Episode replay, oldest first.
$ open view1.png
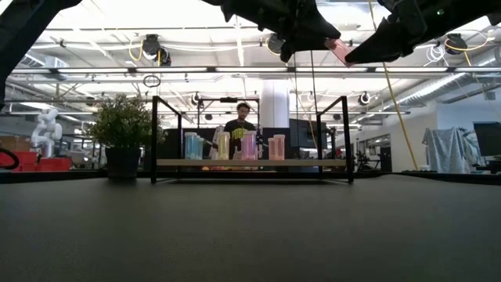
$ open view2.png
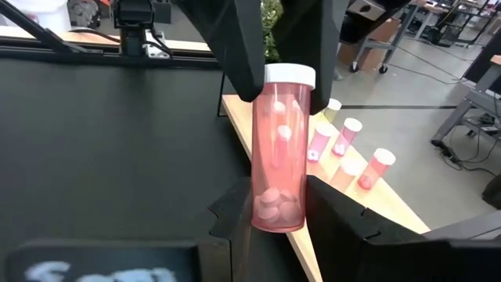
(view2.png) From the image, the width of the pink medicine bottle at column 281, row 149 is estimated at 2.2 cm.
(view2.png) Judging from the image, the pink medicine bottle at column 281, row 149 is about 6.5 cm long.
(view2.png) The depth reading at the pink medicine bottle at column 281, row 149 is 9.7 cm.
